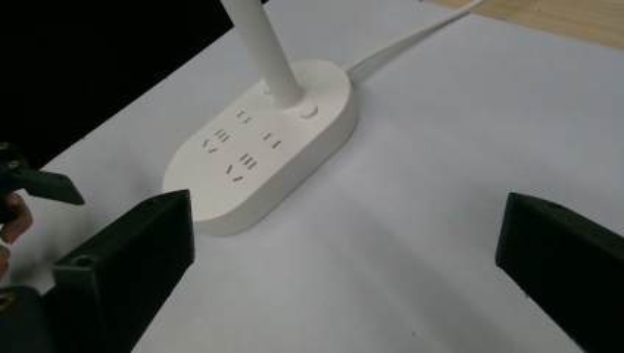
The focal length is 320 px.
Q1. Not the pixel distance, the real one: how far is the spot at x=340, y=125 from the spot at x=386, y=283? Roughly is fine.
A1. approximately 120 mm

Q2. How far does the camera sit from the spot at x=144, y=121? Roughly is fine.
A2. approximately 385 mm

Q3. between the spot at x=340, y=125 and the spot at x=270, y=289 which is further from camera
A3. the spot at x=340, y=125

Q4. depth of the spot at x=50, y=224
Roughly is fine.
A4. approximately 332 mm

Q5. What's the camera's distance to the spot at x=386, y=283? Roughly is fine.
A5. approximately 194 mm

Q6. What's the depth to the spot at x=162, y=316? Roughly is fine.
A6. approximately 230 mm

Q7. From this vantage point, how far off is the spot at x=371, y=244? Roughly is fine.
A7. approximately 210 mm

